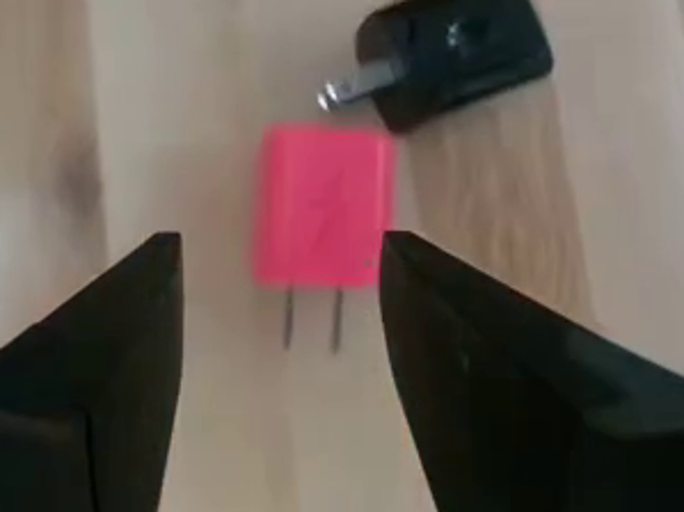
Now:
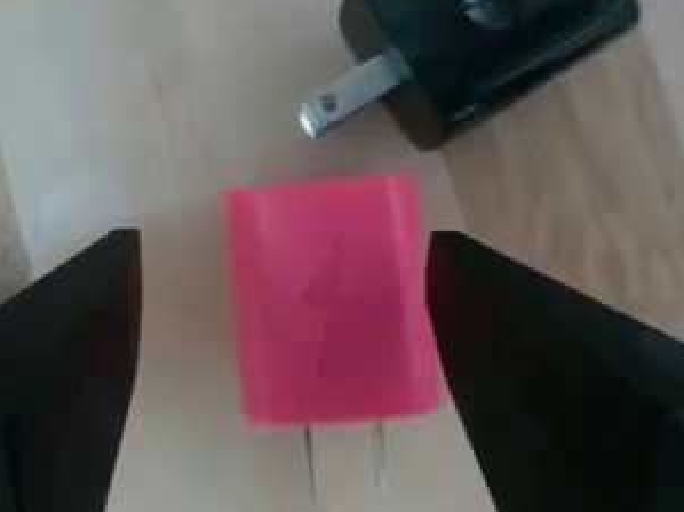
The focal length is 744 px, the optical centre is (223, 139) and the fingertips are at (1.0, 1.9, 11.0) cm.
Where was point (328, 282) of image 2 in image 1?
[329, 194]
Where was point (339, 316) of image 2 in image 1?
[333, 216]
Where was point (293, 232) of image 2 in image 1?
[309, 160]
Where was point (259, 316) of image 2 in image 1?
[280, 208]
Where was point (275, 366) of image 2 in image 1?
[281, 244]
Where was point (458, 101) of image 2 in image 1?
[429, 103]
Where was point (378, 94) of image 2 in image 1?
[380, 86]
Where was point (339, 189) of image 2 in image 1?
[346, 139]
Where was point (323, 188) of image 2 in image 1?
[335, 136]
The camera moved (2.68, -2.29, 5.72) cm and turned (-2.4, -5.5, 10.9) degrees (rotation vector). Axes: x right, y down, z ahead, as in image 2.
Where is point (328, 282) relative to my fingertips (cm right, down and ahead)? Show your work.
Same point in image 1: (329, 194)
Lens distortion: small
Corrected for the turn = (329, 194) rotated by (2.4, 5.5, -10.9) degrees = (408, 135)
Shift in y = 135 - 282 = -147 px
Pixels from centre = 135 - 139 = -4 px
Depth = (focal length · move down - pixels from centre · move ahead) / shift = (744 · (-2.29) - (-4) · 5.72) / (-147) = (-1703.76 - (-22.88)) / (-147) = -1680.88 / (-147) = 11.4 cm
Right of the camera = (x - centre x) · depth / focal length = (328 - 223) · 11.4 / 744 = 1.6 cm
Down from the camera = (y - centre y) · depth / focal length = (282 - 139) · 11.4 / 744 = 2.2 cm
From the fingertips = (right, down, depth) - fingertips = (1.6, 2.2, 11.4) - (1.0, 1.9, 11.0) = (0.6, 0.3, 0.4) cm
If I closed now, would that point be between the fingertips? yes
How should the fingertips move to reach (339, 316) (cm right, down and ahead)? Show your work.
Same point in image 1: (333, 216)
Lens distortion: small
Corrected for the turn = (333, 216) rotated by (2.4, 5.5, -10.9) degrees = (416, 157)
Shift in y = 157 - 316 = -159 px
Pixels from centre = 157 - 139 = 18 px
Depth = (focal length · move down - pixels from centre · move ahead) / shift = (744 · (-2.29) - 18 · 5.72) / (-159) = (-1703.76 - 102.96) / (-159) = -1806.72 / (-159) = 11.4 cm
Right of the camera = (x - centre x) · depth / focal length = (339 - 223) · 11.4 / 744 = 1.8 cm
Down from the camera = (y - centre y) · depth / focal length = (316 - 139) · 11.4 / 744 = 2.7 cm
From the fingertips = (right, down, depth) - fingertips = (1.8, 2.7, 11.4) - (1.0, 1.9, 11.0) = (0.8, 0.8, 0.4) cm
If I closed now, would that point be between the fingertips? yes
